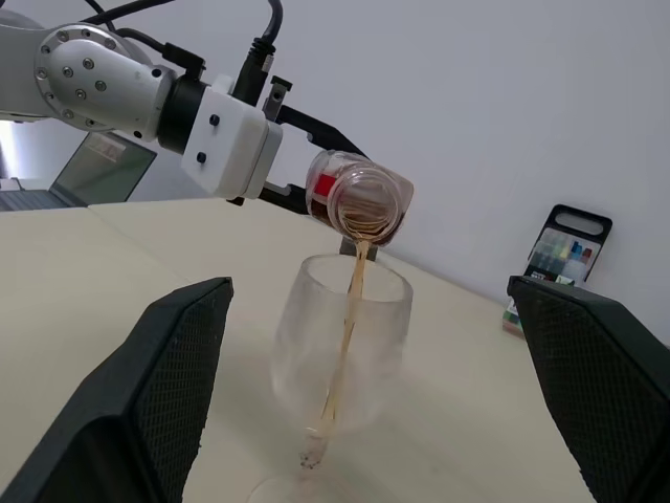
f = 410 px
- What's the z-distance of the bottle at 357,196 from the camera? Answer in a sentence.
- It's roughly 20.8 cm from the lens.
- How long is the bottle at 357,196? Answer in a sentence.
- I make the bottle at 357,196 about 5.9 cm.
- is the bottle at 357,196 thinner than 1.8 cm across
- No.
